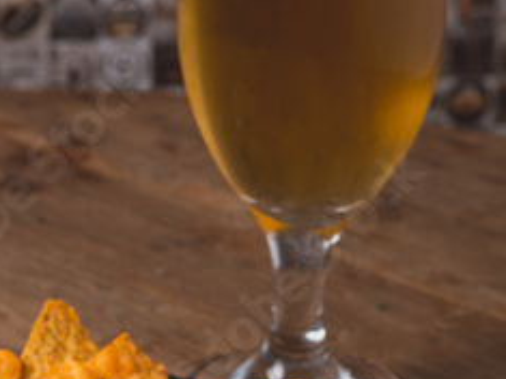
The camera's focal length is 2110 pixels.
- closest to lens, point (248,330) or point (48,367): point (48,367)
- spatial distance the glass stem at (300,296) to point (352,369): 0.036m
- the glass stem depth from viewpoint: 0.704m
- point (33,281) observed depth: 0.788m
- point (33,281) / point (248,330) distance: 0.088m
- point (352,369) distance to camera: 0.723m
